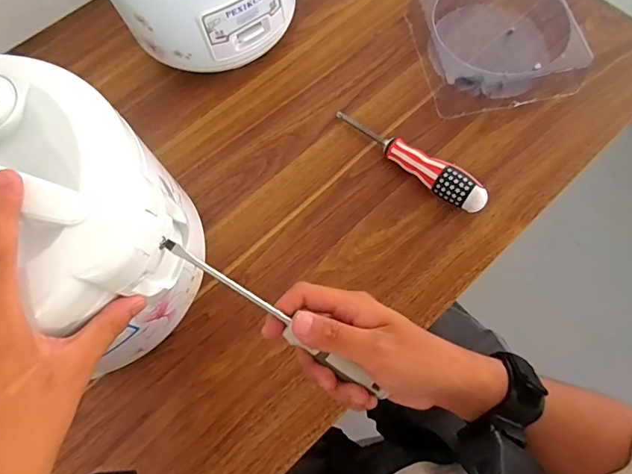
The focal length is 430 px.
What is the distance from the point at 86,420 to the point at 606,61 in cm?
67.4

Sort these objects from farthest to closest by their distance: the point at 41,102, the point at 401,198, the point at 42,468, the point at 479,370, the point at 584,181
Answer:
the point at 584,181
the point at 401,198
the point at 479,370
the point at 41,102
the point at 42,468

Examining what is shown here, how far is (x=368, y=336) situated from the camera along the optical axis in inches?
10.96

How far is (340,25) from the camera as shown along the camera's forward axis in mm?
537

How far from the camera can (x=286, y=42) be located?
527 mm

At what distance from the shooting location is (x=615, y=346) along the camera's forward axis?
4.363 feet

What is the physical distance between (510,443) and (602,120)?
1.245 feet

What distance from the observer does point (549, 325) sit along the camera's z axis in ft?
4.73

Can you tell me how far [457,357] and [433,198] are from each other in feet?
0.64

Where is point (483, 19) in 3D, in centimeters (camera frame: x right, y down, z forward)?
(21.4, -27.9, 52.5)

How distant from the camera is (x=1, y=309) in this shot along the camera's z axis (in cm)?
21.6

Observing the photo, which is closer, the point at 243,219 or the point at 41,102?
the point at 41,102

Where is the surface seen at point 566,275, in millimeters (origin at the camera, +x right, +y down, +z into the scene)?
(784, 115, 1345)

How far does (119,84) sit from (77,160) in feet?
1.02

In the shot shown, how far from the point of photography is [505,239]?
436 millimetres

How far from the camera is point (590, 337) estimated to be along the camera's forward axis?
1370 millimetres

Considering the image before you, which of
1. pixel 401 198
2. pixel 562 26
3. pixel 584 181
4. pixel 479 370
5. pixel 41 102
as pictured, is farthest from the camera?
pixel 584 181

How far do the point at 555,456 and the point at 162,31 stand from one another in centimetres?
53.7

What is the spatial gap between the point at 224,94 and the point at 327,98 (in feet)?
0.41

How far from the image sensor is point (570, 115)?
0.48 m

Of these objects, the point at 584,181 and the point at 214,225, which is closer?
the point at 214,225

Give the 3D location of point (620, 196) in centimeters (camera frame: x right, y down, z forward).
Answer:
(89.7, -12.1, 124.7)

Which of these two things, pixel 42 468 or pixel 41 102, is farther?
pixel 41 102
